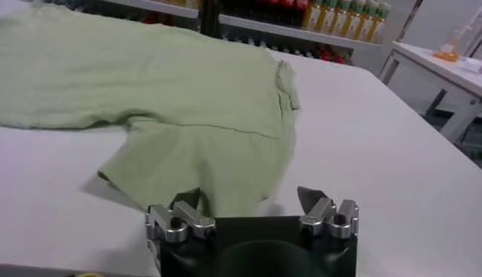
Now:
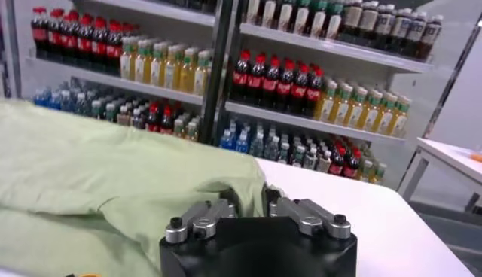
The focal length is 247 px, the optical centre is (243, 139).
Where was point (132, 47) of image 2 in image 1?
out of view
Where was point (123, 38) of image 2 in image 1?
out of view
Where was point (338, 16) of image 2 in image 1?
out of view
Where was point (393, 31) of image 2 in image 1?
out of view
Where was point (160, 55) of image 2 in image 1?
out of view
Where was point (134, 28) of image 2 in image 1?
out of view
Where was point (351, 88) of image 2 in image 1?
out of view
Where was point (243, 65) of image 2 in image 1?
out of view
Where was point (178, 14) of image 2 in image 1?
out of view
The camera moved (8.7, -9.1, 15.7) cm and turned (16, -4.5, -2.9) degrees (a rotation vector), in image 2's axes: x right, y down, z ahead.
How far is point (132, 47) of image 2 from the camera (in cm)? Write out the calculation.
Same point in image 1: out of view, so can't triangulate
Depth by eye ≈ 117.6 cm
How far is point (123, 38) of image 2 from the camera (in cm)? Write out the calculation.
Same point in image 1: out of view, so can't triangulate
Depth by eye ≈ 115.6 cm
